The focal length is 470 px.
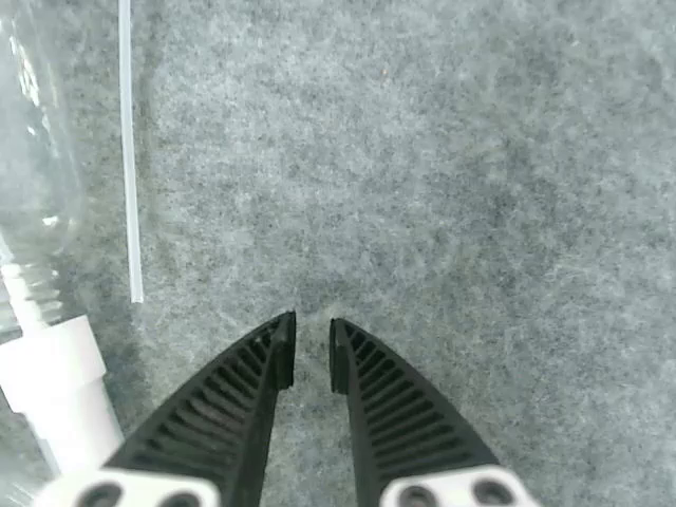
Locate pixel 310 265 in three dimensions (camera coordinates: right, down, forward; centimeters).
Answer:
(-1.2, 0.3, 14.5)

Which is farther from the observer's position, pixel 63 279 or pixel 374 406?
pixel 63 279

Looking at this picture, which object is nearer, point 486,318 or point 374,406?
point 374,406

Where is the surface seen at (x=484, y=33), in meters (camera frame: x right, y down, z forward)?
(0.044, -0.072, 0.156)

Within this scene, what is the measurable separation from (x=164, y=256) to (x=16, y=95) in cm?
7.1

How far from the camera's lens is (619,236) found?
150mm

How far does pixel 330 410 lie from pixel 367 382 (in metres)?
0.042

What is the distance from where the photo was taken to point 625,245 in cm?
15.0

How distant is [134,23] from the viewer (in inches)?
6.05

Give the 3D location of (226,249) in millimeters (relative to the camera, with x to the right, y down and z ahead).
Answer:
(-37, -1, 146)

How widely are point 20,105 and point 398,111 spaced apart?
0.392 feet

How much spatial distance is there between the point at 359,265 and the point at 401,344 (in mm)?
27

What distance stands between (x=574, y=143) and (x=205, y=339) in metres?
0.130

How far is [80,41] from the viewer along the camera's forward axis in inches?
6.02

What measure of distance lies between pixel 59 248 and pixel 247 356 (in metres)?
0.075

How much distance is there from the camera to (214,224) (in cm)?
14.7

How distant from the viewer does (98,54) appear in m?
0.153

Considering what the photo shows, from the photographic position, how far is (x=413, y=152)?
150mm

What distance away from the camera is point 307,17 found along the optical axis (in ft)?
0.510

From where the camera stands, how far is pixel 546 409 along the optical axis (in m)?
0.142

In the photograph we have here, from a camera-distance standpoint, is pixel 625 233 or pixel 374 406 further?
pixel 625 233
